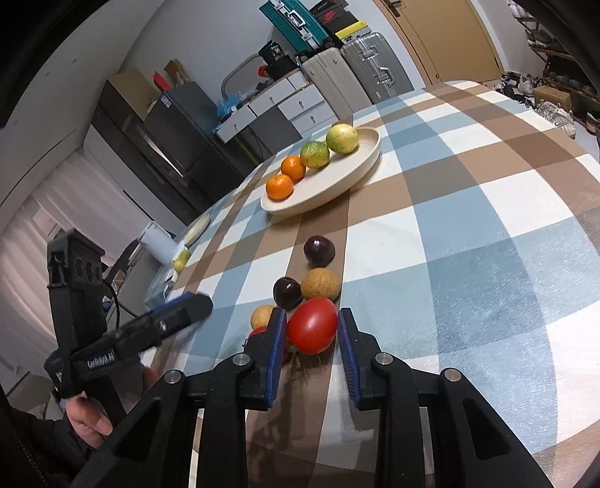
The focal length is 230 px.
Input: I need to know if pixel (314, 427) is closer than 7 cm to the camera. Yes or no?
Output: no
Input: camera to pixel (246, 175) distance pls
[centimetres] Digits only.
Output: 210.9
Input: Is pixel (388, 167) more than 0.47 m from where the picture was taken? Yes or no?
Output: no
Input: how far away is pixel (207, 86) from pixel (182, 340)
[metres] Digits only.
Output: 2.601
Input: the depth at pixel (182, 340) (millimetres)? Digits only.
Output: 269
